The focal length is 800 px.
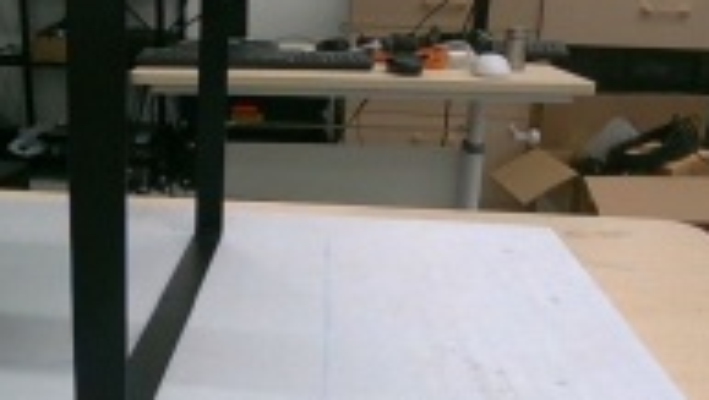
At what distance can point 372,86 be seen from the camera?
1341 mm

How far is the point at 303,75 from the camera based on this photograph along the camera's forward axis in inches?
53.70

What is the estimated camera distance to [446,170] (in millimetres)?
1866

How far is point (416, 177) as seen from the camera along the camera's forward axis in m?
1.867

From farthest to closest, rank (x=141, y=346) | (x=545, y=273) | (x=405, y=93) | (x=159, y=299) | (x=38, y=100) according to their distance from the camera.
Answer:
(x=38, y=100)
(x=405, y=93)
(x=545, y=273)
(x=159, y=299)
(x=141, y=346)

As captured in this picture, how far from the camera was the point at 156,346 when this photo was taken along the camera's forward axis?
0.282 m

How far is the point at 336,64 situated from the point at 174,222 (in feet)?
3.438

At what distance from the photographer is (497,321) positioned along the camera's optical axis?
336mm

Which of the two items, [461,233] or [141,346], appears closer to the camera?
[141,346]

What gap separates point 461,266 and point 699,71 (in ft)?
7.862

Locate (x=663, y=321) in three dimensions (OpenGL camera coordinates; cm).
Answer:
(14.4, -5.8, -39.4)

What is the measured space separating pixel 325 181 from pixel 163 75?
0.588 meters

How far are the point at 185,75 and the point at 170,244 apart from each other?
1.001 m

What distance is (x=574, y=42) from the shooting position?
2455mm

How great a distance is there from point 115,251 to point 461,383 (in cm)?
13.8

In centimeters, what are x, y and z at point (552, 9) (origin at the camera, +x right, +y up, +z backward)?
(56.9, 55.7, -242.8)

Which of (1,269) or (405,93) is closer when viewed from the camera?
(1,269)

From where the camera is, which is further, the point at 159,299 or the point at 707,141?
the point at 707,141

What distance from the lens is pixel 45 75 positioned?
331.0cm

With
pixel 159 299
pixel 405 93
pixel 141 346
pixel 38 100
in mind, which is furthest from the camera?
pixel 38 100

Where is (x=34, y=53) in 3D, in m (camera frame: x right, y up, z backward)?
(-1.233, 0.567, -2.967)

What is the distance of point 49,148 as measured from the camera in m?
2.958

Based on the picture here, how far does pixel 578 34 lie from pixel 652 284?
2.141m
